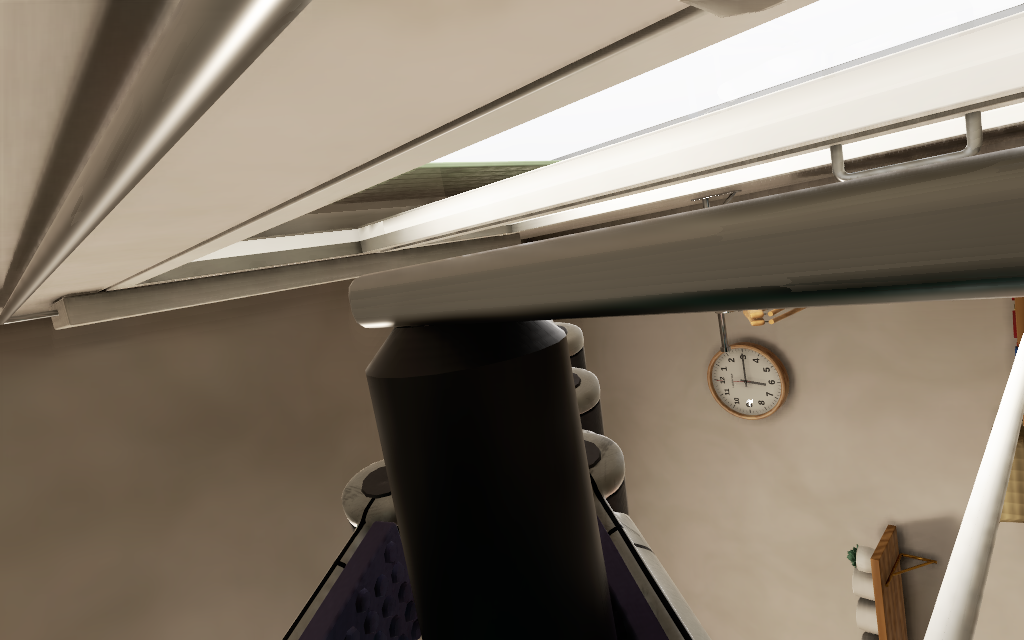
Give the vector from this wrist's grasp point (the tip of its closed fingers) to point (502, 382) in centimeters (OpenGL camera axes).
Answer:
(0.2, 0.7, 9.9)

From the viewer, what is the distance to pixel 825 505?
6.760 ft

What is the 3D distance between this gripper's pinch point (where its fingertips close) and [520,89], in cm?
13.2

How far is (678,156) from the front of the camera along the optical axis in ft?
2.258

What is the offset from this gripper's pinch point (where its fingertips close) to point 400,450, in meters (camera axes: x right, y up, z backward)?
(-0.008, 0.000, 0.096)

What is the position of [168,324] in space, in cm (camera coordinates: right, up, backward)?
(-106.7, -1.4, -172.4)

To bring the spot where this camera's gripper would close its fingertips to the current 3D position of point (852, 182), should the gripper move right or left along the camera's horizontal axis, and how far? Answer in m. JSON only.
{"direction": "right", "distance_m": 0.019}

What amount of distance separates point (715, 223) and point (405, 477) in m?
0.038

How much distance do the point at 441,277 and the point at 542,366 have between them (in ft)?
0.043

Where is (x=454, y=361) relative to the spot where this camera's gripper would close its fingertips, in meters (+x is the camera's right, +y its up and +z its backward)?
(-0.002, 0.009, 0.099)

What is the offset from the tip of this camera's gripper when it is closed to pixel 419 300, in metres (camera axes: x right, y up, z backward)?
(-0.005, 0.014, 0.098)

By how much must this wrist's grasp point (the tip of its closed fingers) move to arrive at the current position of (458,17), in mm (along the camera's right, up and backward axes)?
(-11, 95, -2)

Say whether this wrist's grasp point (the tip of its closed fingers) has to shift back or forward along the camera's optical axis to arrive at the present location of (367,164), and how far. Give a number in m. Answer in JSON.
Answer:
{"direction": "forward", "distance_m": 0.167}

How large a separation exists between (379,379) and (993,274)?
0.045 metres

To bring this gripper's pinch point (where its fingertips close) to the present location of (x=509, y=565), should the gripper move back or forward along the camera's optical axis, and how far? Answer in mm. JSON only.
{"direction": "back", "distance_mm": 97}

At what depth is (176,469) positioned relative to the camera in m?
1.724

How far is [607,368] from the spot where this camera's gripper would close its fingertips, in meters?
2.551

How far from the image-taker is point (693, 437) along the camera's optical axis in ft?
7.861

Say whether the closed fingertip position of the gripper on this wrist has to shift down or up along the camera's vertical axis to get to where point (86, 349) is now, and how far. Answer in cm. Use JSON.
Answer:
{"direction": "down", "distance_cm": 7.2}

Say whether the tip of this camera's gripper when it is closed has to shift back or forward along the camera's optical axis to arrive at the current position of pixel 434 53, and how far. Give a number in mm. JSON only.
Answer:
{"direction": "forward", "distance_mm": 24}
